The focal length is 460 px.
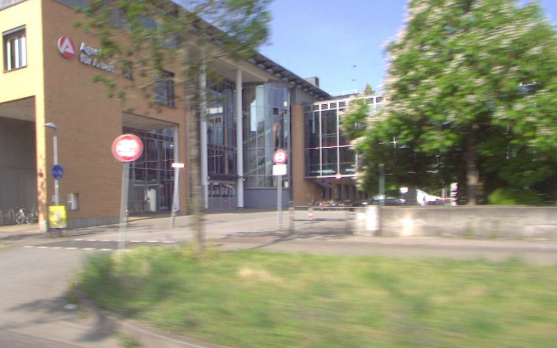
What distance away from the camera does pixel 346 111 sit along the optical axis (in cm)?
2054

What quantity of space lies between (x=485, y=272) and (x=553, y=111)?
7802mm

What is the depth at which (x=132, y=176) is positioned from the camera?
32.1 metres

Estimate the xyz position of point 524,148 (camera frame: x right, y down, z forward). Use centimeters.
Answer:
(857, -83, 1778)

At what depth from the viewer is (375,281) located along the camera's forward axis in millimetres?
7445

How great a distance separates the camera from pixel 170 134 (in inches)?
1437

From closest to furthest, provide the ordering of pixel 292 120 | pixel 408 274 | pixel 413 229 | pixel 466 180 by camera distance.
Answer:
pixel 408 274, pixel 413 229, pixel 466 180, pixel 292 120

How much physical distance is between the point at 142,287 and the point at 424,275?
15.3 feet

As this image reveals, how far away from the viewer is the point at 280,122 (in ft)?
166

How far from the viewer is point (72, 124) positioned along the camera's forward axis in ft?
75.2

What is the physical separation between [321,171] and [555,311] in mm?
46179

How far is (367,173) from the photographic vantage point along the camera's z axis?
2132 cm

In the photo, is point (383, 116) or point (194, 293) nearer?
point (194, 293)

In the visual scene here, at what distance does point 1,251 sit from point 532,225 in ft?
50.2

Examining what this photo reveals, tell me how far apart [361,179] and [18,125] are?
21.0m

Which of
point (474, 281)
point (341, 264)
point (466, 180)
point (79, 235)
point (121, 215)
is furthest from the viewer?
point (121, 215)

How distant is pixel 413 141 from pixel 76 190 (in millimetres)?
16304

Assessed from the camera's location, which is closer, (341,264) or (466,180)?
(341,264)

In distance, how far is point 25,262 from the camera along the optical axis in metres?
10.9

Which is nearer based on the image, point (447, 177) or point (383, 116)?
point (383, 116)

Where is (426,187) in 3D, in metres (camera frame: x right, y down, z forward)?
(6.83, 0.64, 22.71)

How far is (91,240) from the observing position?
1602 centimetres

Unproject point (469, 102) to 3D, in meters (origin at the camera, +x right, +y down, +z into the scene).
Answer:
(5.92, -2.11, 15.68)
